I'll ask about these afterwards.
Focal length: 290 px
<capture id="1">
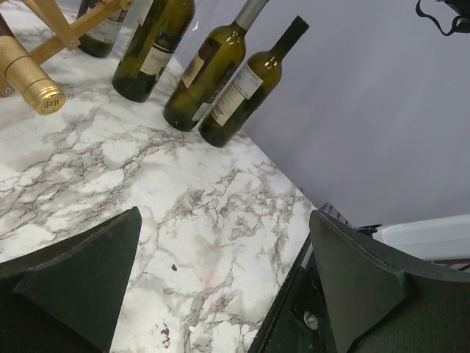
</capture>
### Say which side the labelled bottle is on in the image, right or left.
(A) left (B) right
(A) left

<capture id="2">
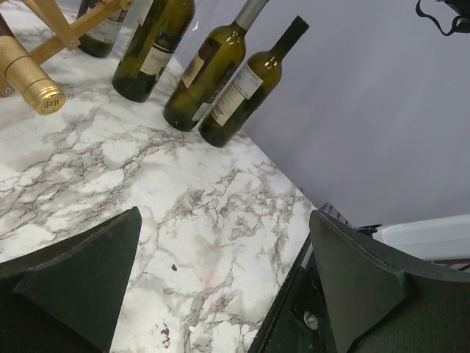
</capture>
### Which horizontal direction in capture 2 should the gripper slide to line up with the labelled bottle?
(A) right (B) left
(B) left

